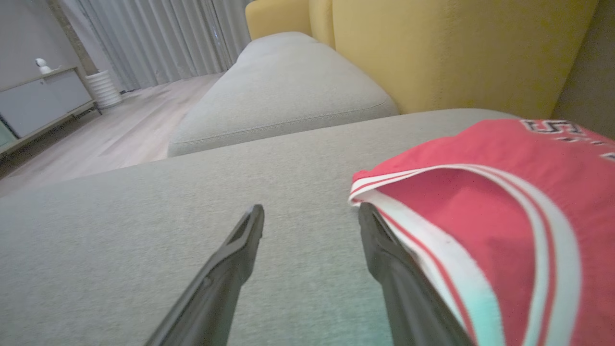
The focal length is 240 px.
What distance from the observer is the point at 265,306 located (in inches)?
5.79

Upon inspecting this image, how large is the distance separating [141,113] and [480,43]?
2.57 m

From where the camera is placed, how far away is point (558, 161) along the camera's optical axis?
128 millimetres

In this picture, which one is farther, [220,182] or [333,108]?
[333,108]

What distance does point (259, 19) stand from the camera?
2264 millimetres

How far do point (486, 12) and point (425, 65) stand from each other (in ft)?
0.40

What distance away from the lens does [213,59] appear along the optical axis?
3.11 m

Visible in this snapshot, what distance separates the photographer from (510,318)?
0.325 ft

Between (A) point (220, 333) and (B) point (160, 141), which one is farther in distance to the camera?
(B) point (160, 141)

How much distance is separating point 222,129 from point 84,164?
1.47 metres

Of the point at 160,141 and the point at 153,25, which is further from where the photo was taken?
the point at 153,25

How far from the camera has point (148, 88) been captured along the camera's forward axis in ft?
10.26

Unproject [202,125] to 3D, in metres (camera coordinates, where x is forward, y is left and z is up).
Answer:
(0.549, 0.246, 0.155)

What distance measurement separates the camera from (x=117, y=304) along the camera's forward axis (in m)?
0.16

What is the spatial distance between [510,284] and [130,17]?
13.371 ft

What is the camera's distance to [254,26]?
7.566 feet

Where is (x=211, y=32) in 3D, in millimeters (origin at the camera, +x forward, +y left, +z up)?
(2929, 1210, 2011)
